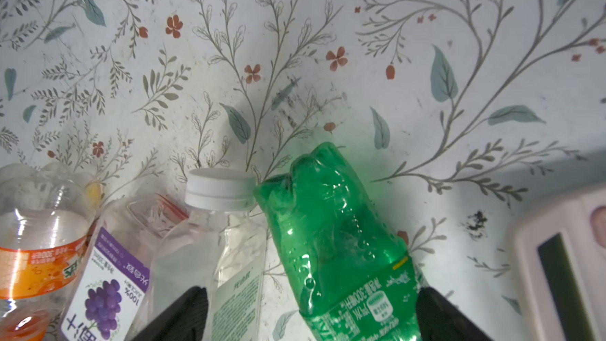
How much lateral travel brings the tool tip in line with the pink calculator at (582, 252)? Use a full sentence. The lateral shift required before the jaws line up with the pink calculator at (582, 252) is 12.6 cm to the right.
